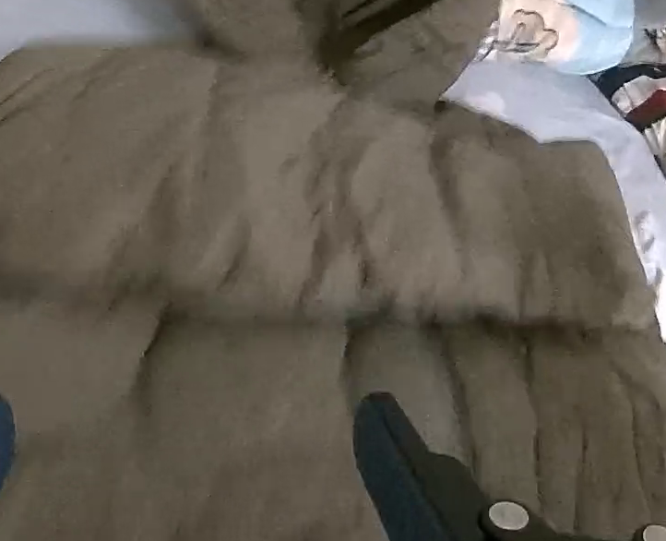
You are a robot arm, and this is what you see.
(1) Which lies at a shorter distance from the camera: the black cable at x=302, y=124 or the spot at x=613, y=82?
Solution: not visible
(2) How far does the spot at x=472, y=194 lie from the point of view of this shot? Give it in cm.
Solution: 38.4cm
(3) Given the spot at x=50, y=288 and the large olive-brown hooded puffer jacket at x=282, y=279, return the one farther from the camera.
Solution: the large olive-brown hooded puffer jacket at x=282, y=279
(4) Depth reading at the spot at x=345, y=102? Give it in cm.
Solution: 37.5cm
